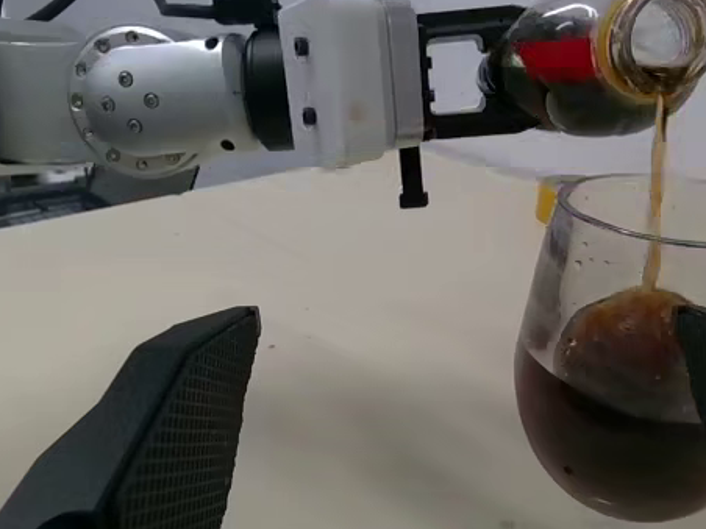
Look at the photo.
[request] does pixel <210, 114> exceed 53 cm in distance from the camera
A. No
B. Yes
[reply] A.
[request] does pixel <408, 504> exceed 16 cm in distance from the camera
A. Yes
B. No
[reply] A.
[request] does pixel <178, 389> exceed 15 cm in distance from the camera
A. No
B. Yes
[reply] A.
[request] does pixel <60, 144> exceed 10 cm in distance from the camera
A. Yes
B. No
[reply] A.
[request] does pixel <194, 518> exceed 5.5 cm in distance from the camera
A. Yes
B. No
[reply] A.
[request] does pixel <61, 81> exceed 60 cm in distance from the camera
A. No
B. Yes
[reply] A.
